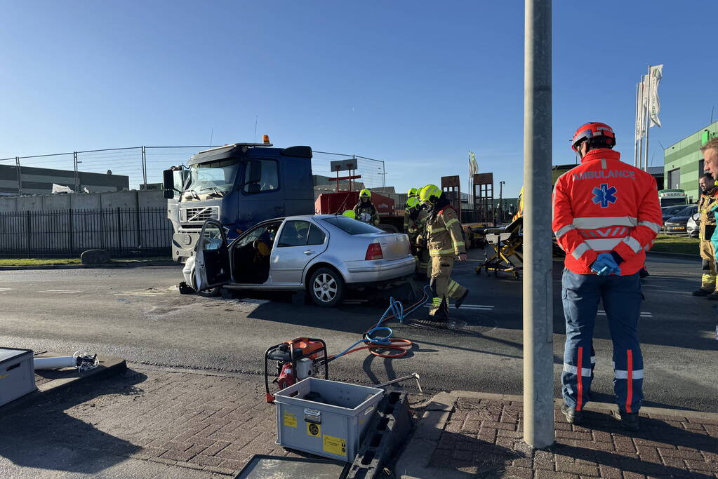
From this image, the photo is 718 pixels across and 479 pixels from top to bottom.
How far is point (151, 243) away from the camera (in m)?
21.0

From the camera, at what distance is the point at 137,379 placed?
15.9 feet

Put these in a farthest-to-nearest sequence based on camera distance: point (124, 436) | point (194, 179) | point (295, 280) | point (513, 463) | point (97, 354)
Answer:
point (194, 179)
point (295, 280)
point (97, 354)
point (124, 436)
point (513, 463)

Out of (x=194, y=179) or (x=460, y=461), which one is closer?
(x=460, y=461)

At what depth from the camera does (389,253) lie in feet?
25.9

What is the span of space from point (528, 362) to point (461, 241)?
342 centimetres

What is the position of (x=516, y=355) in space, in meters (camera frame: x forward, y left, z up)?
(5.29, -1.70, -1.26)

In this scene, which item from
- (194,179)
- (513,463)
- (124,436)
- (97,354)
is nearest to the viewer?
(513,463)

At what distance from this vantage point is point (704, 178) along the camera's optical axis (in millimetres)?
7984

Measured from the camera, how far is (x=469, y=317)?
7145 millimetres

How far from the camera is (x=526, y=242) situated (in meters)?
3.02

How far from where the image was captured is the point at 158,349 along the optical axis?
19.5ft

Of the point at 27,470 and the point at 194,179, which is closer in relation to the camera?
the point at 27,470

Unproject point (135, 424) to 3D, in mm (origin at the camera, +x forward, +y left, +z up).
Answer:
(3764, 1725, -1428)

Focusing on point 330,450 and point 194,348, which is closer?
point 330,450

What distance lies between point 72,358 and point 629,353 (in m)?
4.96

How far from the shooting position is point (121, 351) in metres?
5.93

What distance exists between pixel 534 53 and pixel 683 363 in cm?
383

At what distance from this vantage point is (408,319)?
709 centimetres

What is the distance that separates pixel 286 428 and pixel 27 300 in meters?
9.24

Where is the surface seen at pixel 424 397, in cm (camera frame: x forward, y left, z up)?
(412, -56, -134)

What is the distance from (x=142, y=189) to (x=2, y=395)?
19.3 meters

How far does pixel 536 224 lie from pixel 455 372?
2340 mm
